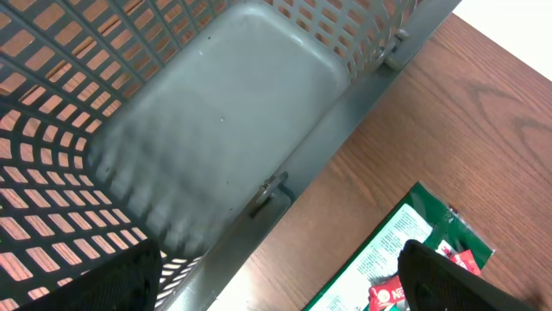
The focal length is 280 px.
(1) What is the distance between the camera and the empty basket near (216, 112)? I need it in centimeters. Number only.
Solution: 41.9
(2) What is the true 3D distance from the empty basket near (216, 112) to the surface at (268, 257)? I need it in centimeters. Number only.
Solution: 22.3
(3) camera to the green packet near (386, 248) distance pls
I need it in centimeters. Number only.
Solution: 38.6
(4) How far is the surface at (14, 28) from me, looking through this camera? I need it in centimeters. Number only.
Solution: 23.9
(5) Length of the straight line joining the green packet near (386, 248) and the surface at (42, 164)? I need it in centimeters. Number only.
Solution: 44.4
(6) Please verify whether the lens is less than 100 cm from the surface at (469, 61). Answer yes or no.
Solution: Yes
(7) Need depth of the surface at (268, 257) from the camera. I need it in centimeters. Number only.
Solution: 39.3
